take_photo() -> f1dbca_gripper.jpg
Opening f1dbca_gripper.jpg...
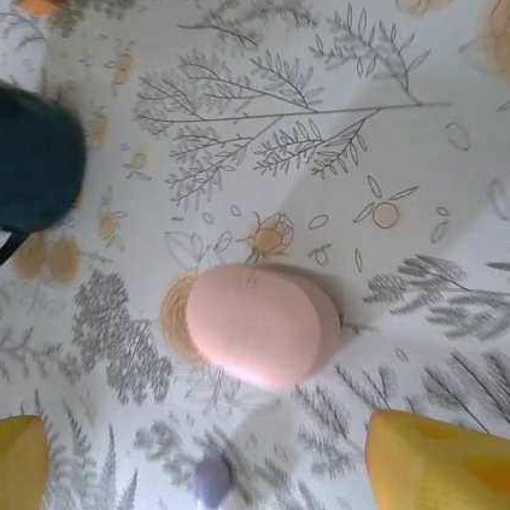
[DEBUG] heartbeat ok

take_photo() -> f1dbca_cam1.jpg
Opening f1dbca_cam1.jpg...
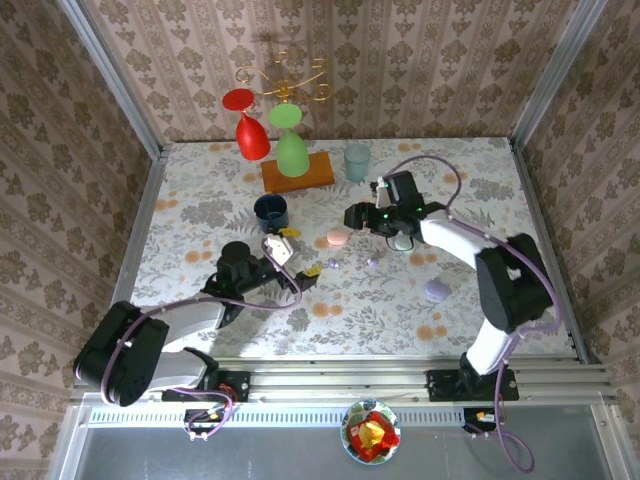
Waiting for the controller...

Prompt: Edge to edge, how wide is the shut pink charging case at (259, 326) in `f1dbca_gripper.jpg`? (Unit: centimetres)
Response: 4.2 centimeters

